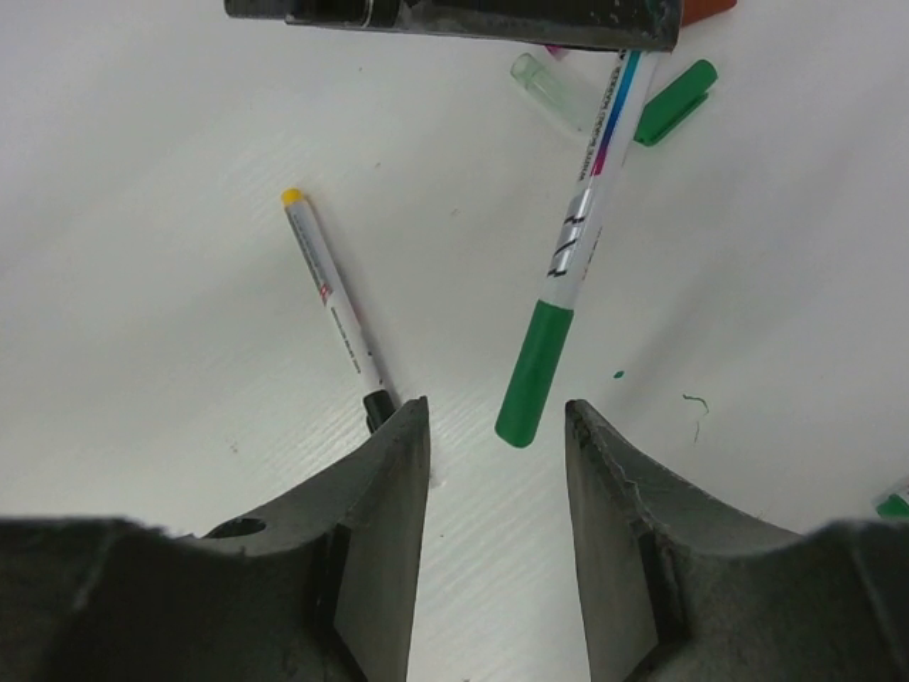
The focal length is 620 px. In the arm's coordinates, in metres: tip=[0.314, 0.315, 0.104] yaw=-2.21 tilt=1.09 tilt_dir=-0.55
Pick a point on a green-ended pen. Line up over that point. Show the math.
Green-ended pen: pixel (624, 98)
Going straight down, the gripper lands at: (509, 418)
Error right in the picture ≈ 0.033 m
Error up in the picture ≈ 0.076 m
Picture right, in the arm's axes = (cos(yaw), sin(yaw)) = (cos(-2.21), sin(-2.21)) = (-0.597, -0.803)
Picture up, in the arm's axes = (-sin(yaw), cos(yaw)) = (0.803, -0.597)
Move = error right · picture right + error up · picture up = 0.033 · (-0.597, -0.803) + 0.076 · (0.803, -0.597) = (0.041, -0.072) m
Target = tip + move = (0.314, 0.315) + (0.041, -0.072) = (0.355, 0.243) m
Length of the move = √(0.041² + (-0.072)²) = 0.083 m
Lined up already (within 0.02 m)? 0.083 ≥ 0.02, so no
